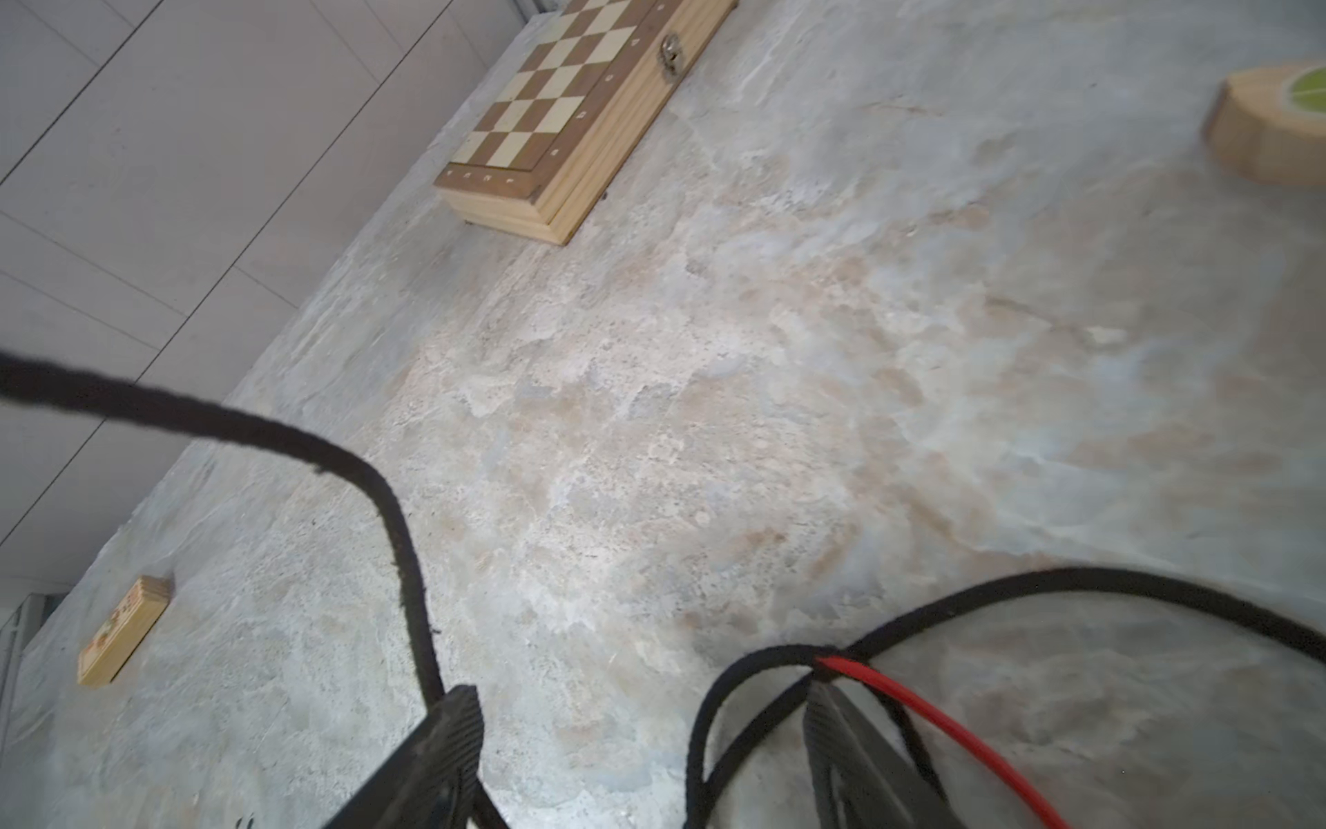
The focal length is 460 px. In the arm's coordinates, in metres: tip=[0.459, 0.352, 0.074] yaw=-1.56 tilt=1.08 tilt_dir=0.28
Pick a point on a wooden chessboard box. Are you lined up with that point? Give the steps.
Wooden chessboard box: at (527, 177)
Spot straight below the gripper: (708, 723)
Gap right in the image: about -0.069 m
Gap up in the image: about 0.244 m
Image right, in the arm's axes = (cos(yaw), sin(yaw)) = (cos(-1.56), sin(-1.56)) = (0.011, -1.000)
Image up, in the arm's axes = (-sin(yaw), cos(yaw)) = (1.000, 0.011)
Move = gap right * image right + gap up * image up = -0.069 * (0.011, -1.000) + 0.244 * (1.000, 0.011) = (0.243, 0.072) m
Target = tip + move = (0.459, 0.352) + (0.243, 0.072) = (0.702, 0.424) m
Length of the move = sqrt(0.243^2 + 0.072^2) = 0.253 m
Lined up (within 0.02 m)? 0.253 >= 0.02, so no
